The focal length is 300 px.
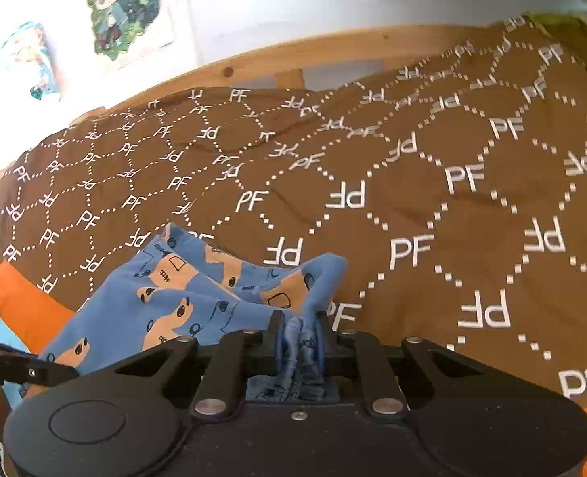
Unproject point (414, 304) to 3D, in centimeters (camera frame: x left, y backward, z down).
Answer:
(-7.4, -17.2, 4.1)

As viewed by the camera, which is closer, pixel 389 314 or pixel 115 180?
pixel 389 314

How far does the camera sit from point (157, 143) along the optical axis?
1.521 feet

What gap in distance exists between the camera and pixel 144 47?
546mm

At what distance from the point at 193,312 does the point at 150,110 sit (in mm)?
536

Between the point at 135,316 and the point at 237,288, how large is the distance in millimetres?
79

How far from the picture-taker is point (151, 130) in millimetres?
480

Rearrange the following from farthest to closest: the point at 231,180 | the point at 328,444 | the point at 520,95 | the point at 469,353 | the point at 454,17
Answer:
the point at 454,17 → the point at 231,180 → the point at 520,95 → the point at 469,353 → the point at 328,444

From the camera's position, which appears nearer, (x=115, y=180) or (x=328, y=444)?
(x=328, y=444)

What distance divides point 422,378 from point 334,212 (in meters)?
0.20

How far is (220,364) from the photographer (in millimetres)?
72

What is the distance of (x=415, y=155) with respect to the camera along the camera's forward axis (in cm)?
23.8

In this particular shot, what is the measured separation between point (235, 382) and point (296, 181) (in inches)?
9.54

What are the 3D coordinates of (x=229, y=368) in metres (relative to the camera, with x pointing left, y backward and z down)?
(0.016, -0.070, 0.033)

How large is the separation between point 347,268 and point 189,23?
0.63 m

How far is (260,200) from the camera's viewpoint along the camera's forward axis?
0.30 meters

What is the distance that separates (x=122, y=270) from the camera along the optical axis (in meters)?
0.23

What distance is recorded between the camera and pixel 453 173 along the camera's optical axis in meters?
0.21

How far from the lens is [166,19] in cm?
50.2

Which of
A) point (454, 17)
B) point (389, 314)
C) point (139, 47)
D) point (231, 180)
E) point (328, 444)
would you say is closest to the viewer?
point (328, 444)

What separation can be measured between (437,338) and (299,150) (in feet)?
0.87

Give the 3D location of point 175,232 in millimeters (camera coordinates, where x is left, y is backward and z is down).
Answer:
(117, -281, -6)

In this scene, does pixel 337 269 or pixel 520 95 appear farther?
pixel 520 95
